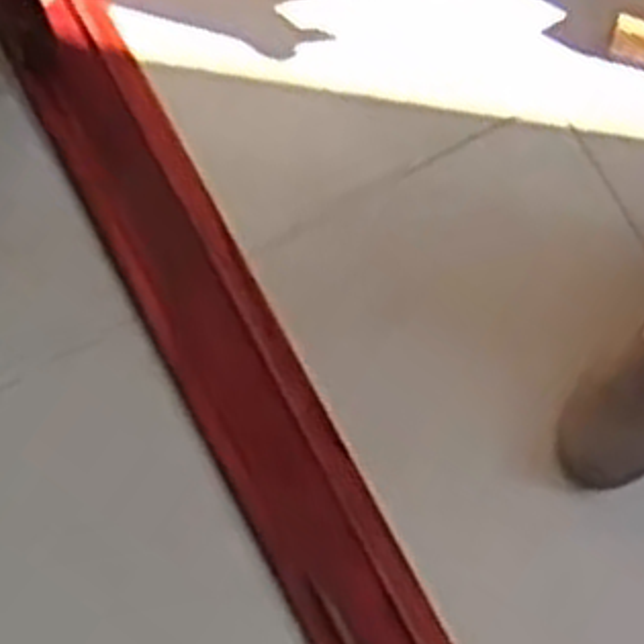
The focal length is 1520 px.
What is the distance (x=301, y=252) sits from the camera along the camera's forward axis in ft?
3.788

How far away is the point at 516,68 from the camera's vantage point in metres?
1.224

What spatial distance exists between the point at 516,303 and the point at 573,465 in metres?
0.129

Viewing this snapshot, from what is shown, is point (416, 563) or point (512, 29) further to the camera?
point (512, 29)

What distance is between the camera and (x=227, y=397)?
1116 mm

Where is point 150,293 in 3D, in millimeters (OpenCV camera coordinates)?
(-128, -21, 1134)

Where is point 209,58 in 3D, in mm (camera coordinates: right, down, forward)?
(-91, -213, 1218)

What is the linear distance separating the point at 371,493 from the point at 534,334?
0.171 meters

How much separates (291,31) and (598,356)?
35.4 centimetres

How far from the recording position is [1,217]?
4.246 feet

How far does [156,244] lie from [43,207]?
189 millimetres

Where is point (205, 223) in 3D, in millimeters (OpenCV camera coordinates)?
(-89, -75, 1162)

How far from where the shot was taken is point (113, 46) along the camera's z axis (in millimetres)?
1189

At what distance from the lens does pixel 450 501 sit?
110.8 centimetres

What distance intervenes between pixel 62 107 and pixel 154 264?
5.57 inches

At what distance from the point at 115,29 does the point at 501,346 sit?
1.297 ft

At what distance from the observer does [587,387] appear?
1141 millimetres

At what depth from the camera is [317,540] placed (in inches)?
42.93

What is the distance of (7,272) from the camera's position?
50.90 inches

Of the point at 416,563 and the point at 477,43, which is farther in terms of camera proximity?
the point at 477,43
